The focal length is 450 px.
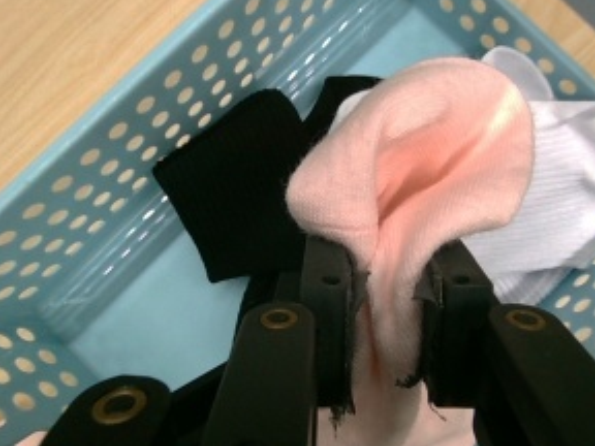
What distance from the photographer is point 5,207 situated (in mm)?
172

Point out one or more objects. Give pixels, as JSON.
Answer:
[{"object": "pink sock", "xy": [416, 186]}]

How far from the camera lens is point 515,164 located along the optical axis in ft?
0.287

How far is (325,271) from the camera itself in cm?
8.5

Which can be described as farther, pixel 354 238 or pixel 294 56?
pixel 294 56

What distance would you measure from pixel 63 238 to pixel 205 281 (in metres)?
0.070

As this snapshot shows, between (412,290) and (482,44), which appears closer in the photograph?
(412,290)

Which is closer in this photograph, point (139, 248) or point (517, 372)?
point (517, 372)

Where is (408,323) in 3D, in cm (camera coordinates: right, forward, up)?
(2.2, 8.9, -2.0)

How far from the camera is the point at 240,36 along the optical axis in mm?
200

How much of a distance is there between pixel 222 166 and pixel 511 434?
17.2cm

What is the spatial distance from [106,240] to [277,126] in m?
0.110

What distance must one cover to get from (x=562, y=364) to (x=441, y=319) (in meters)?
0.022

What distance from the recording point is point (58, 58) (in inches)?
10.33

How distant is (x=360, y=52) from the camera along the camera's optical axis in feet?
0.820

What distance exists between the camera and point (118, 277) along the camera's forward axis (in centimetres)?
24.7

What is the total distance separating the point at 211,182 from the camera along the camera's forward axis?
214 millimetres

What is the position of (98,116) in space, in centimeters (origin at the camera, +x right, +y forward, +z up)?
(-7.3, 17.3, 4.0)
